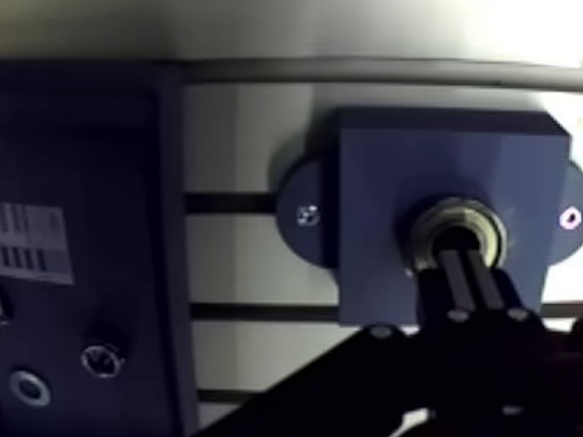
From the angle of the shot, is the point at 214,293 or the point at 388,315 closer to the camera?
the point at 388,315

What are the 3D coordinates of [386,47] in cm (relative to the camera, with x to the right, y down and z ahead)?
(3.1, -5.6, 18.8)

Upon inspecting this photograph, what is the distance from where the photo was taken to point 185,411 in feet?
0.80

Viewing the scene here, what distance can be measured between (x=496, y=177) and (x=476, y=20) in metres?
0.05

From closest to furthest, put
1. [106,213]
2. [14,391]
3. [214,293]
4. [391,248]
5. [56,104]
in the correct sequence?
[56,104] → [391,248] → [106,213] → [214,293] → [14,391]

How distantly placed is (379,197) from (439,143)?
2.6 centimetres

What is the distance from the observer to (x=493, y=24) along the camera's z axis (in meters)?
0.18

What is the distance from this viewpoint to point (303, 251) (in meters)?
0.21

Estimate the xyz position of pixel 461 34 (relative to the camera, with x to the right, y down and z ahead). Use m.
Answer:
(0.055, -0.061, 0.184)

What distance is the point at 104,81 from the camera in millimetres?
179

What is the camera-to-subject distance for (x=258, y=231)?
22.5 cm

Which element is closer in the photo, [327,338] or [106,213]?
[106,213]

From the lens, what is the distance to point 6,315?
0.792 ft

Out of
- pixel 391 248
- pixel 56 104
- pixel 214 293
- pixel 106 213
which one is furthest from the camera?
pixel 214 293

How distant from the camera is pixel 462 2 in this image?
0.18 meters

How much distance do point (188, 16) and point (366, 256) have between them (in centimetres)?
10.0

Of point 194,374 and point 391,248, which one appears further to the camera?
point 194,374

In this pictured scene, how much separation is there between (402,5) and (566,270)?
0.412ft

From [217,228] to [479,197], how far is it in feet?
0.32

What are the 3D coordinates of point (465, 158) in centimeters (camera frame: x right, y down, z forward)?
(5.4, -1.9, 18.0)

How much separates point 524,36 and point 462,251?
0.08 m

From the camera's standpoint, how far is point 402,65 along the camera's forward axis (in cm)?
19.6

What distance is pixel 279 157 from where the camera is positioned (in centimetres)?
21.1
